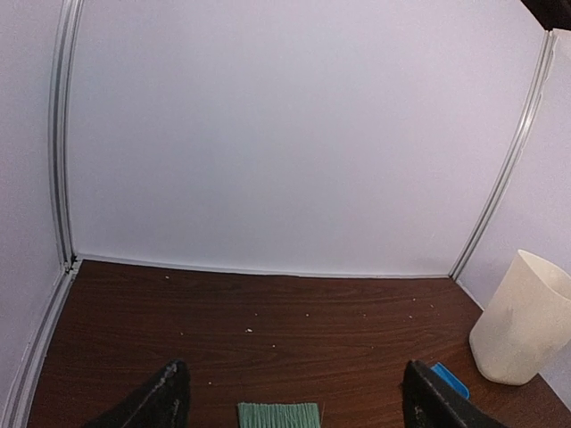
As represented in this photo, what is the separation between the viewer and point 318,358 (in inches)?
20.35

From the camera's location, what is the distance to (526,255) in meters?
0.572

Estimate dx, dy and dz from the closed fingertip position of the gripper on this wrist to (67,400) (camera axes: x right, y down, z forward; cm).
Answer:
(-32.1, 19.9, 19.8)

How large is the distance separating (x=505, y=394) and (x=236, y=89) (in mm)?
876

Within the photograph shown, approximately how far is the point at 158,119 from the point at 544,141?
3.471 feet

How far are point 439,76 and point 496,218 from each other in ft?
1.771

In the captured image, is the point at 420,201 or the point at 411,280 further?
the point at 411,280

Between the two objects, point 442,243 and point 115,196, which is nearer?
point 115,196

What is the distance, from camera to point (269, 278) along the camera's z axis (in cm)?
70.0

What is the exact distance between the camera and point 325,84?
1.844ft

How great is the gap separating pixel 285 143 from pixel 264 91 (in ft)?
0.377

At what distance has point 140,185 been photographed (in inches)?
21.69

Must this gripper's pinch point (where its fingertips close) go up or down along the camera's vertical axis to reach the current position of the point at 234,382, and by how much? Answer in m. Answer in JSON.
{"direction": "down", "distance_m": 0.199}

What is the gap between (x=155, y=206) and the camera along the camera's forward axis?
58.0 centimetres

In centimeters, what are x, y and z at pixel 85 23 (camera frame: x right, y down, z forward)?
(-37.6, -36.2, 37.0)

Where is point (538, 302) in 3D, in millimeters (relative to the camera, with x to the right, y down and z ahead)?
(483, 157, 441)

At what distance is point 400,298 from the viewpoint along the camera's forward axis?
0.759m

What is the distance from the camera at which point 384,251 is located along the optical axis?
819 millimetres

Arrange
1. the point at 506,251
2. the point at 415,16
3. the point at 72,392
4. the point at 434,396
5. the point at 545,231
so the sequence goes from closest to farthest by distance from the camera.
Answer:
1. the point at 434,396
2. the point at 72,392
3. the point at 415,16
4. the point at 545,231
5. the point at 506,251

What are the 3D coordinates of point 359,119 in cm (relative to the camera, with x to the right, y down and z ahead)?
(14.6, -22.5, 61.9)

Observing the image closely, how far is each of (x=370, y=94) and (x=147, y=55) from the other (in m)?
0.459

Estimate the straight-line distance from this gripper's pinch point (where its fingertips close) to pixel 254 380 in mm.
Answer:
406

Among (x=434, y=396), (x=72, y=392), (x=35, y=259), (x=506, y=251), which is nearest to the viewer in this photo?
(x=434, y=396)

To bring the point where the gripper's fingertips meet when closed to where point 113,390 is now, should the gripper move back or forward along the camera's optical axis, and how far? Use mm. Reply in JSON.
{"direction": "forward", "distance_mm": 247}

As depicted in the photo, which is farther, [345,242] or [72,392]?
[345,242]

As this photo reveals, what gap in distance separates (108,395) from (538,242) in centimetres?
108.7

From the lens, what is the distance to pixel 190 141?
54.2 cm
